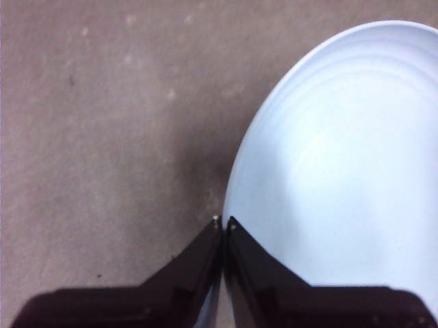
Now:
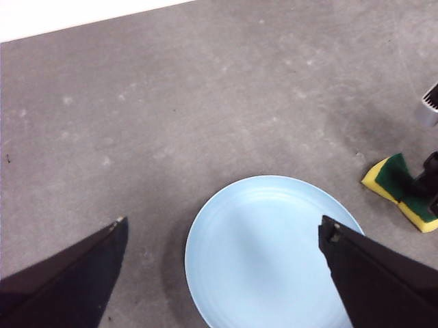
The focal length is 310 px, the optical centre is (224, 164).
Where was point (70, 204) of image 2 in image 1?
[135, 137]
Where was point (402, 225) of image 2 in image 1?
out of view
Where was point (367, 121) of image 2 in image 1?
out of view
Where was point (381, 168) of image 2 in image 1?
out of view
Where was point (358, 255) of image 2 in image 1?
on the gripper
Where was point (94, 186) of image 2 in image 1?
[159, 120]
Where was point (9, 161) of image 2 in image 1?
[75, 85]
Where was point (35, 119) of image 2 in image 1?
[99, 41]
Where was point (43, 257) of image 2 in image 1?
[110, 188]
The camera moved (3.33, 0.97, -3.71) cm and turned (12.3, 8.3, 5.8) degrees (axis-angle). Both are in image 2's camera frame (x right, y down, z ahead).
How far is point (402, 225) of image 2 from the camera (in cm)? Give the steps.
Same point in image 1: out of view, so can't triangulate
Estimated depth ≈ 39.2 cm
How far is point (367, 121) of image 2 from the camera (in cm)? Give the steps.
Same point in image 1: out of view, so can't triangulate
Estimated depth ≈ 49.6 cm
